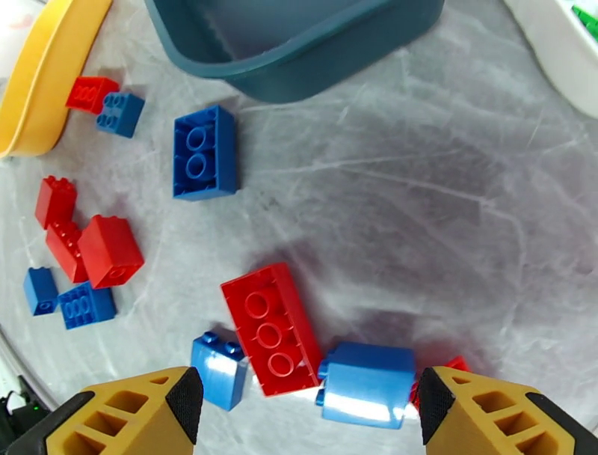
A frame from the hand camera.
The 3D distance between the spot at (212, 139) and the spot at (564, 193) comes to 19.8 cm.
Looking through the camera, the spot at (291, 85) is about 13.9 cm away.
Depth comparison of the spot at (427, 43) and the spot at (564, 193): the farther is the spot at (427, 43).
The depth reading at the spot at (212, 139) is 16.3 cm.
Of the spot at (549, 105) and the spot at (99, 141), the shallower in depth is the spot at (549, 105).
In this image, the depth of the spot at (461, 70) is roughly 14.3 cm.
